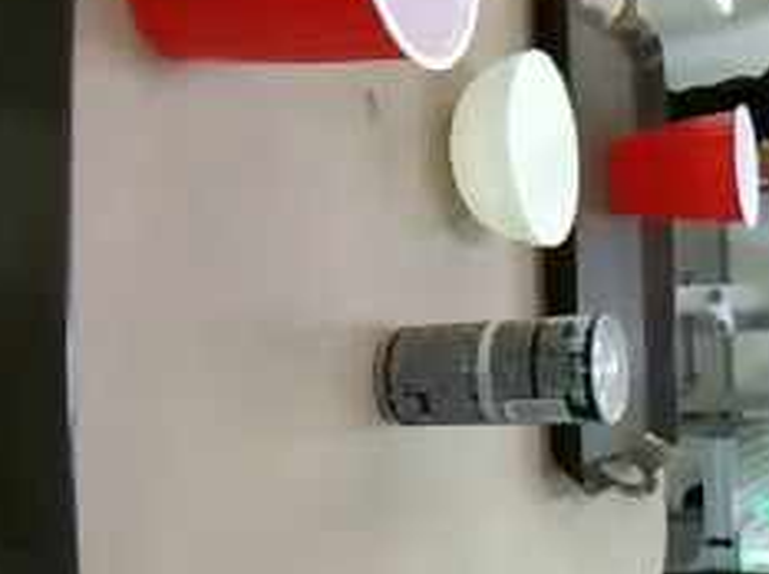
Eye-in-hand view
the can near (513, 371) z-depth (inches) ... 21.7
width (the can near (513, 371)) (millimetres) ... 48
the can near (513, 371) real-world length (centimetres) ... 12.1
